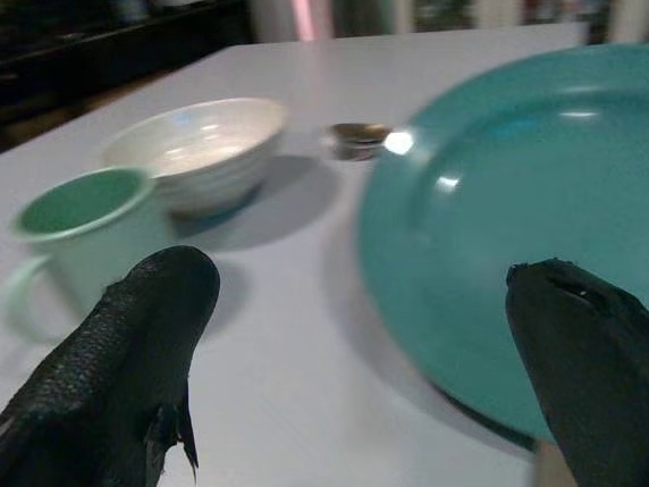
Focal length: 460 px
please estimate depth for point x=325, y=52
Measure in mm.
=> 821 mm
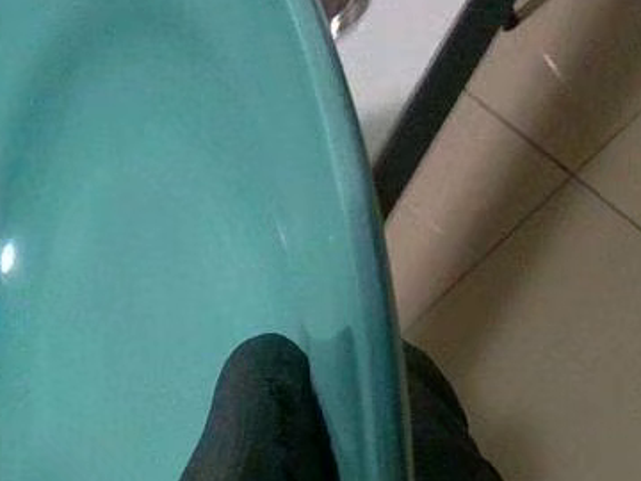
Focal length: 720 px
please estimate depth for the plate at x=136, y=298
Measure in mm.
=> 142 mm
